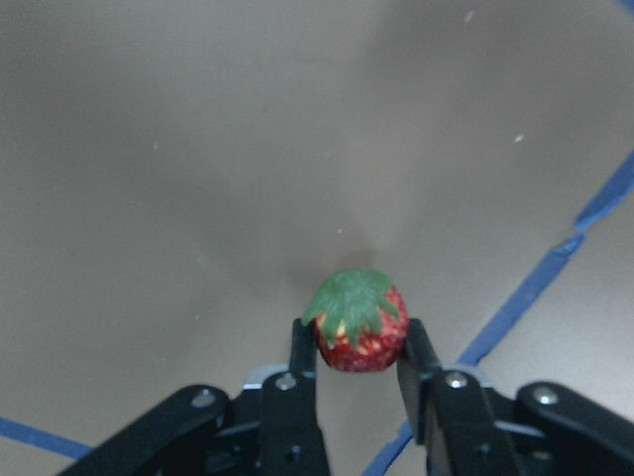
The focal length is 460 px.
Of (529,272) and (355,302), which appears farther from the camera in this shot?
(529,272)

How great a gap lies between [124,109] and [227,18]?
0.04 m

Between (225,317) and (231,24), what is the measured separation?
0.337 feet

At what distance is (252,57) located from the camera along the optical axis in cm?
14.2

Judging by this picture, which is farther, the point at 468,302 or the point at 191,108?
the point at 468,302

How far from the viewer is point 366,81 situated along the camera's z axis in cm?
14.8

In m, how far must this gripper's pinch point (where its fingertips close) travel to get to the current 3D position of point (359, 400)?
0.05

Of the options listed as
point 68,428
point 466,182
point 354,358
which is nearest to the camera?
point 354,358

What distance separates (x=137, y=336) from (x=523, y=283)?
0.495 feet

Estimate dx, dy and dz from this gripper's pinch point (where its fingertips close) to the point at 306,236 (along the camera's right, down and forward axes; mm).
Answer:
(-18, -39, 7)

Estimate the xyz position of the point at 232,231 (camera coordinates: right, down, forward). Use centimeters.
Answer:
(-3.3, -0.2, 16.4)

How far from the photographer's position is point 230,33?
139 mm

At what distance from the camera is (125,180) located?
155mm

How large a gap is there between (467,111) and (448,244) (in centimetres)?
4.8

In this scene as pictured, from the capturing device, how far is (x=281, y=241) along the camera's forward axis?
167mm

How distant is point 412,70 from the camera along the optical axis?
0.15 m

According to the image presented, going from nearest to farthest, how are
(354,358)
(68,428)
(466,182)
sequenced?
(354,358) < (466,182) < (68,428)

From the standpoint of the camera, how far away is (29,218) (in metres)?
0.16

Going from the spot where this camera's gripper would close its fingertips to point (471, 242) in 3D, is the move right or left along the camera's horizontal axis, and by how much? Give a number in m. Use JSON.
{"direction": "right", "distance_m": 0.043}

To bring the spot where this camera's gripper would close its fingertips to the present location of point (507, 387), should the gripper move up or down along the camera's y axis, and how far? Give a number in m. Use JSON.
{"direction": "down", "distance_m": 0.027}

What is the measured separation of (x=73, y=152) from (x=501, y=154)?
0.14 m

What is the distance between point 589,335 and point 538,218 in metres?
0.06

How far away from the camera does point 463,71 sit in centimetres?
14.8

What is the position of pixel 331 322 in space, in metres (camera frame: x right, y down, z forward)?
(0.002, 0.027, 0.146)

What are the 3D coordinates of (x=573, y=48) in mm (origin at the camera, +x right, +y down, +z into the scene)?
(79, -60, 148)

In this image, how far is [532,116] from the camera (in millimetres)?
155

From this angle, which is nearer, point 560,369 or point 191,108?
point 191,108
